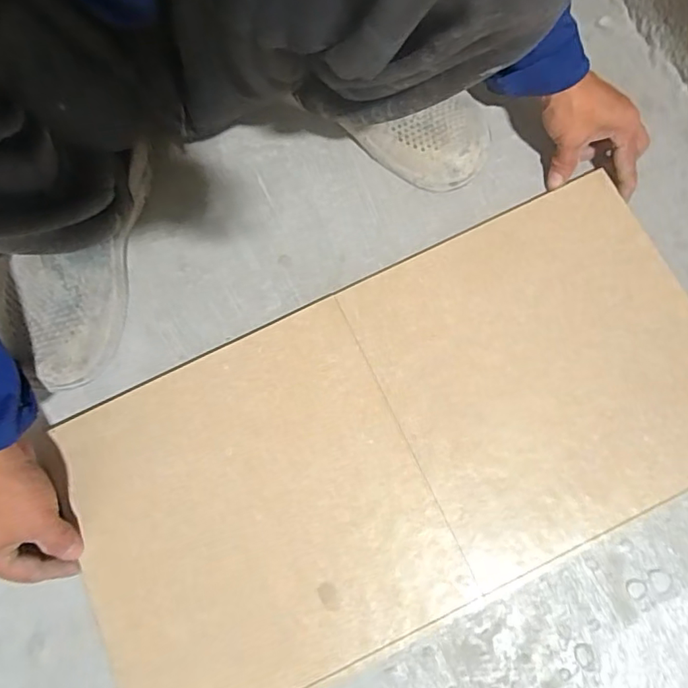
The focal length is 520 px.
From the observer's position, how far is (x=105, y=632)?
45.0 cm

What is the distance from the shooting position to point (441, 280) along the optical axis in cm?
49.0

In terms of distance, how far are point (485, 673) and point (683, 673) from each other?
0.162 metres

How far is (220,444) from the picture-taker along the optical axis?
47.6cm

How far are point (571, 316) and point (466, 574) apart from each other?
0.815 ft

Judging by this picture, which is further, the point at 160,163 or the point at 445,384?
the point at 160,163

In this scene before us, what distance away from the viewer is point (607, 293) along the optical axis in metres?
0.478

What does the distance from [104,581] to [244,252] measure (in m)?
0.314

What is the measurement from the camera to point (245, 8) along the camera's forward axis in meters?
0.221

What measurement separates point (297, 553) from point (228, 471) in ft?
0.301

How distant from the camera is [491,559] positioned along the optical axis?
443 millimetres

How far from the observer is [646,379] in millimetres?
461

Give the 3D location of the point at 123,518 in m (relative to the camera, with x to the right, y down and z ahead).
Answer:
(-0.189, 0.149, 0.465)

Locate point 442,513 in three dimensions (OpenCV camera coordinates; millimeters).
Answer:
(87, 145, 451)

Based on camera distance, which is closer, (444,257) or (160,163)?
(444,257)

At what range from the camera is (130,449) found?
48.0 cm

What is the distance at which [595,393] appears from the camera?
46.3cm

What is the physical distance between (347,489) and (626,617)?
0.844 feet

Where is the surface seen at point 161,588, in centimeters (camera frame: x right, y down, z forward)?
(-15.2, 20.4, 45.7)

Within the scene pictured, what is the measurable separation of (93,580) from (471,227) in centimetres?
45.9
